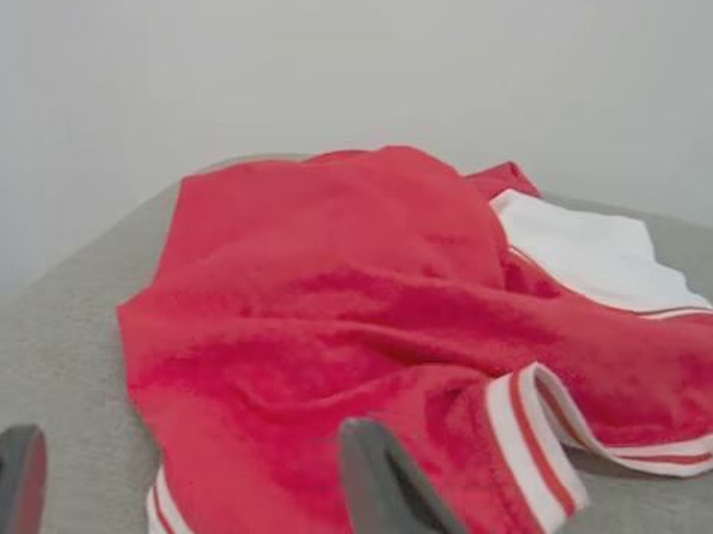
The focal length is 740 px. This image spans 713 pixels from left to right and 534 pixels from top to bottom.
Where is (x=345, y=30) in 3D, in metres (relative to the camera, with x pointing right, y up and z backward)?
(-0.012, 0.204, -0.671)

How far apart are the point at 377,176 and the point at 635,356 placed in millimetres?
119

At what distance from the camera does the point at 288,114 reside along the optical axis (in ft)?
2.35

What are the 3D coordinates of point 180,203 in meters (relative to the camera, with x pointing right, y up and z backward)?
(-0.082, 0.031, -0.346)

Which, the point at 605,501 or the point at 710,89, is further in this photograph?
the point at 710,89

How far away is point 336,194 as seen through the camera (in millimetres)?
307

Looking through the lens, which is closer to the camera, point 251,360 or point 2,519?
point 2,519

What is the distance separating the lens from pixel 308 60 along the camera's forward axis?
2.266 ft

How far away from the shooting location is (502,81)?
659mm

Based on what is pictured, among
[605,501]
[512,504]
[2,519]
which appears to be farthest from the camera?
[605,501]

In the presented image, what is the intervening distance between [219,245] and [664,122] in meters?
0.46

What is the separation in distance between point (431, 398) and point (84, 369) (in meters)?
0.15

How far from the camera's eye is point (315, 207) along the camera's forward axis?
305mm

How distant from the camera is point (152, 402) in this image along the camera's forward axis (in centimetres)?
24.9

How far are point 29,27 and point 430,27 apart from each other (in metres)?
0.41

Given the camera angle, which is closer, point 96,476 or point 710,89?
point 96,476

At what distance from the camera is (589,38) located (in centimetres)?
63.1

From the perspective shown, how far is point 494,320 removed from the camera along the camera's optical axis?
272mm

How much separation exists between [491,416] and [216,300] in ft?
0.36

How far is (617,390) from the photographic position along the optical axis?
28.2 cm

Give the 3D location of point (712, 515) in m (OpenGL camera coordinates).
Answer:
(0.116, -0.083, -0.266)

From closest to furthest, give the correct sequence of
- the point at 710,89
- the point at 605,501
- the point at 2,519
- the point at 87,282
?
the point at 2,519, the point at 605,501, the point at 87,282, the point at 710,89

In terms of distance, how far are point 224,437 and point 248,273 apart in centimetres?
7.0
